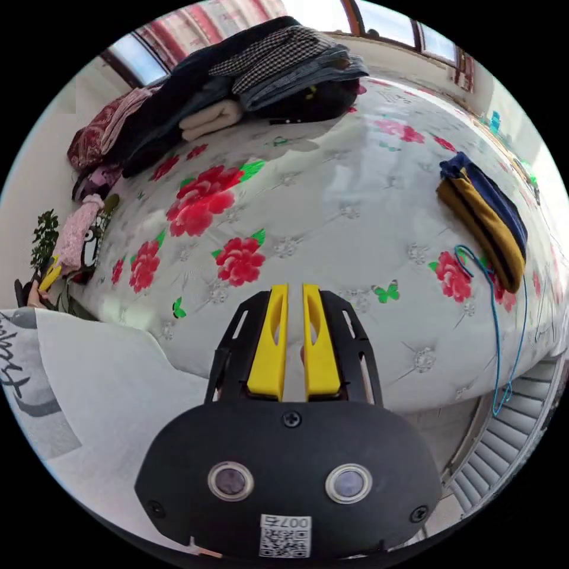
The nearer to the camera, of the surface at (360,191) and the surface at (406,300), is the surface at (406,300).
